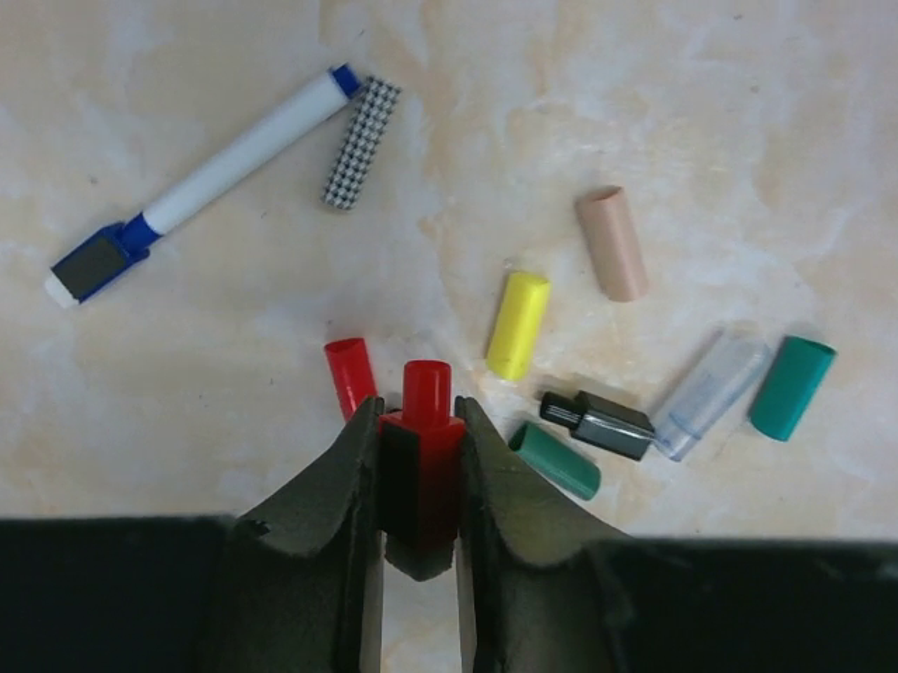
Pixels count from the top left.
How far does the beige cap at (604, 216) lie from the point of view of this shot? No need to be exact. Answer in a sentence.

The beige cap at (604, 216) sits about 16 centimeters away.

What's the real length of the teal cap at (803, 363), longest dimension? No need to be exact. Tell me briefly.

Around 3 centimeters, longest side.

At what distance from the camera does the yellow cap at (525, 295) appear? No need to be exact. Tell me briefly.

17 centimeters or so.

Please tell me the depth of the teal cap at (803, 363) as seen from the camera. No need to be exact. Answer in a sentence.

It's 18 centimeters away.

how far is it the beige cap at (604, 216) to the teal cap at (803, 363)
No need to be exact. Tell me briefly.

About 8 centimeters apart.

